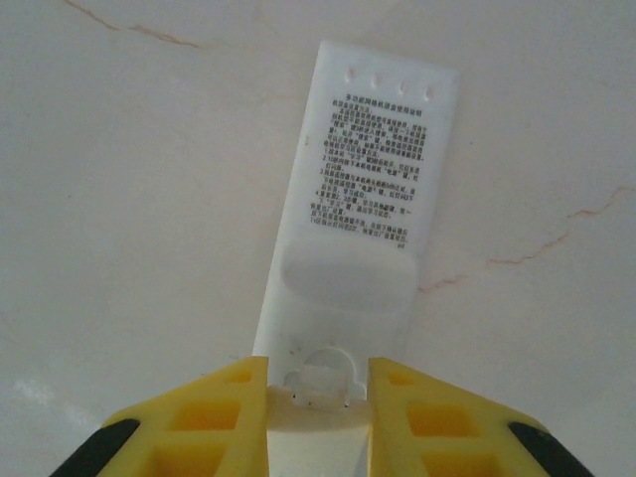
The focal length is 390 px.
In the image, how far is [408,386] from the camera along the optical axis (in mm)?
76

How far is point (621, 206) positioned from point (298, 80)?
128 mm

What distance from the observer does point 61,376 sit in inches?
5.28

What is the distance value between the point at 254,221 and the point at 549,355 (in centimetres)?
11.8

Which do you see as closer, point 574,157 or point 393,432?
point 393,432

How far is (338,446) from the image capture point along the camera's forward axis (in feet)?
0.315

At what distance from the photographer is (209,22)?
0.137 metres

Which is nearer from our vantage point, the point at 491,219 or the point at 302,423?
the point at 302,423

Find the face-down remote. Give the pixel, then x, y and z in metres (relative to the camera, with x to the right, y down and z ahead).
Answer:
(363,199), at (0.015, -0.012, 0.122)

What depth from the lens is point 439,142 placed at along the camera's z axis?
0.407 ft

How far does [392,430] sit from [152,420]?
0.130 feet

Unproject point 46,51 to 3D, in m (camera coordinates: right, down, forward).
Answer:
(-0.094, -0.065, 0.135)

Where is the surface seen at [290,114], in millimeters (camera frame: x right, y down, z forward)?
(-9, -44, 138)

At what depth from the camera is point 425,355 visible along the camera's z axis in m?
0.140

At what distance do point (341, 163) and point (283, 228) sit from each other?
0.090ft

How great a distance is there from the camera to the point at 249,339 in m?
0.137

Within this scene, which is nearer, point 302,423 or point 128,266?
point 302,423

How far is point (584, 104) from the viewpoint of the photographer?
0.471 ft
